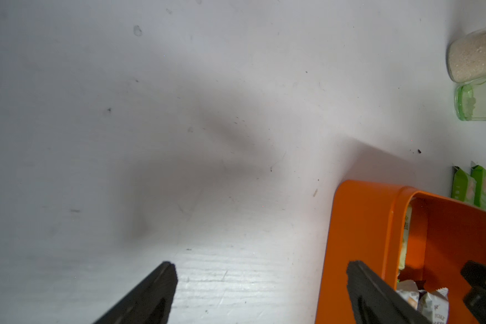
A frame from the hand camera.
Input: How far should the end effector advance along its axis to be level with the white packet at pixel (433, 308) in inches? Tell me briefly.
Output: Approx. 2.0 in.
Input: How far should the end effector advance along its axis to be level with the green packet at pixel (464, 183) in inches? Tell me briefly.
Output: Approx. 7.1 in.
Input: Does the green packet at pixel (464, 183) lie left or right of the jaws? Tell me briefly.
Output: Right, no doubt.
Input: Move the end effector until it points at the white packet at pixel (433, 308) — how far in each direction, sideways and vertical in inches? Tell me briefly.
Output: 7.3 in right and 5.4 in down in the gripper's frame.
